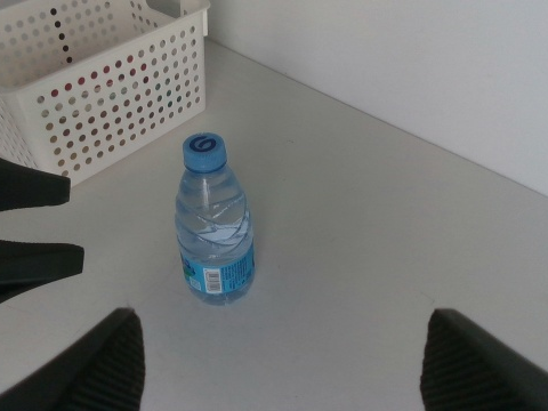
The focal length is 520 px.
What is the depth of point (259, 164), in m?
0.621
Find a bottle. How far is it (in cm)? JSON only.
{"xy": [211, 207], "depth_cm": 40.0}
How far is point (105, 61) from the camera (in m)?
0.527
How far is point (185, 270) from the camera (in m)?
0.453
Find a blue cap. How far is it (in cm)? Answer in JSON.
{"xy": [204, 148], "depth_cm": 38.4}
